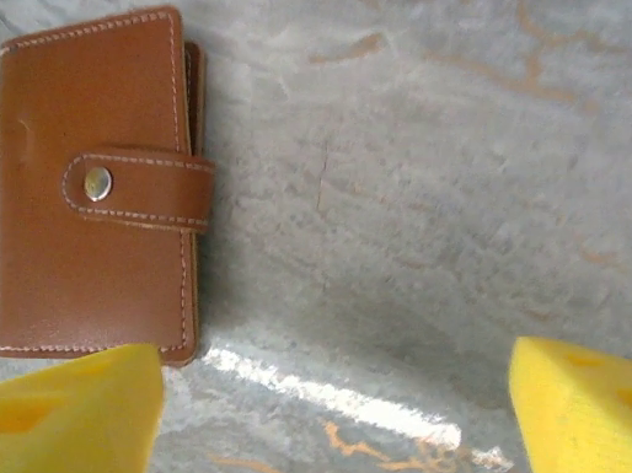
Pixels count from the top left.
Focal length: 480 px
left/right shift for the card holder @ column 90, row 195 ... Left by 7.2 centimeters.
